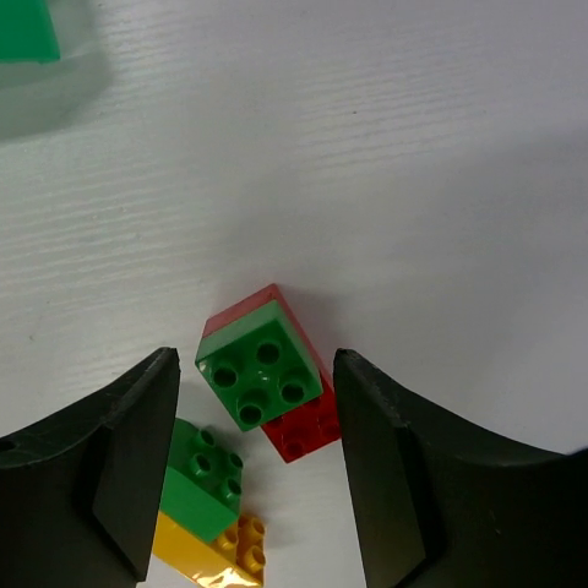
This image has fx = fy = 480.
| viewer distance to the yellow studded plastic brick at (x=229, y=562) | 0.19 m |
